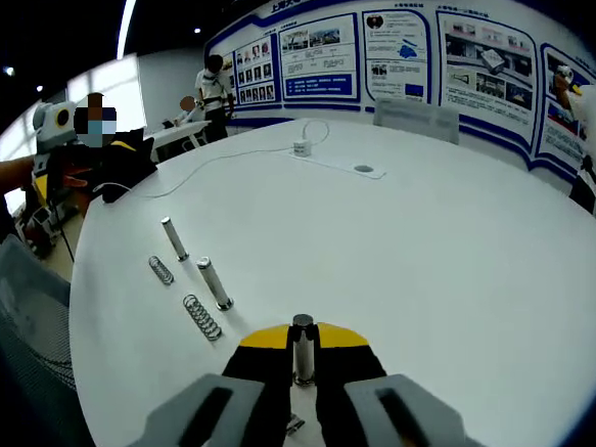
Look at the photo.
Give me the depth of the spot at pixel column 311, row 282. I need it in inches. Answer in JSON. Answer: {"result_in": 8.0}
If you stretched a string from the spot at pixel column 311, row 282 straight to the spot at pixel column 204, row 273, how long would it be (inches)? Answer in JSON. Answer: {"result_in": 3.9}
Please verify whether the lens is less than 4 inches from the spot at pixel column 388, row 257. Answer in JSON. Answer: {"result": false}
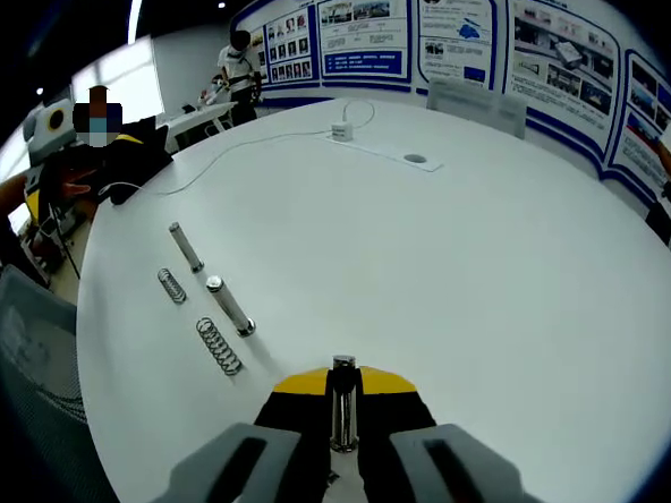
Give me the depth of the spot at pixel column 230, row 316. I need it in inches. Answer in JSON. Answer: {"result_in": 6.0}
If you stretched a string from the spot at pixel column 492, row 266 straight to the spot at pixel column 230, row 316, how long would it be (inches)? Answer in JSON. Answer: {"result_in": 9.2}
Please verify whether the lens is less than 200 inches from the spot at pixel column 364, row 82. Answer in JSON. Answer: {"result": true}
